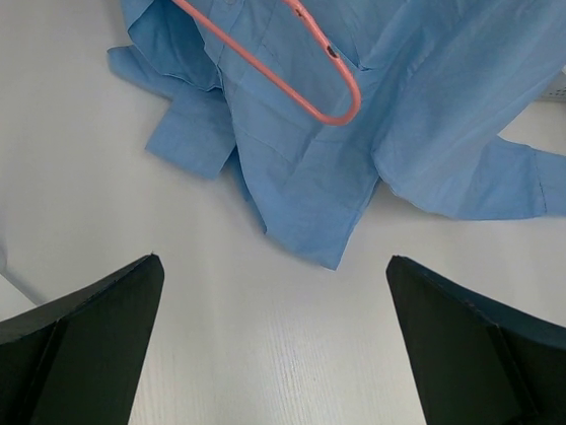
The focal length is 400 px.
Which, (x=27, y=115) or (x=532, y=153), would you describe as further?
(x=532, y=153)

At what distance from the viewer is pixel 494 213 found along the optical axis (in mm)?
539

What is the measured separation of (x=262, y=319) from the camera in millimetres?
449

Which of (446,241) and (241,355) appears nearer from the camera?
(241,355)

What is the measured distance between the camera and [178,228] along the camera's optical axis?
463 mm

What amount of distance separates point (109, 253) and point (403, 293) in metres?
0.39

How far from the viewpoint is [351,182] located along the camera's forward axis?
42.0 centimetres

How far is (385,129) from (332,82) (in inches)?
2.40

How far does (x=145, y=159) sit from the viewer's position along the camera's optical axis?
18.90 inches

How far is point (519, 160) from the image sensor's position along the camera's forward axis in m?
0.57

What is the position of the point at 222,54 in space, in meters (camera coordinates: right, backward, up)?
(-0.057, -0.375, 0.150)

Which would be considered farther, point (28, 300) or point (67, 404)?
point (28, 300)

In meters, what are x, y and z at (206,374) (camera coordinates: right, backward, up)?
(-0.082, -0.422, -0.174)

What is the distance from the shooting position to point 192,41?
19.43 inches

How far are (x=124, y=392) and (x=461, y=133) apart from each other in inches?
11.71

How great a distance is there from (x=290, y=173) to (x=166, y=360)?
23.9 cm

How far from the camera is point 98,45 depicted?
1.693ft
